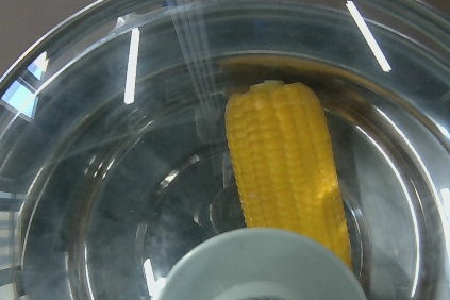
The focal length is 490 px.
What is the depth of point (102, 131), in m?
0.245
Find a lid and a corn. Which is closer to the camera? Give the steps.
Lid: pixel (89, 175), depth ≈ 25.7 cm
Corn: pixel (277, 127), depth ≈ 22.3 cm
Comparison: 22.3 < 25.7
Closer to the camera: corn
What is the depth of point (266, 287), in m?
0.152
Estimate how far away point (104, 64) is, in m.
0.215
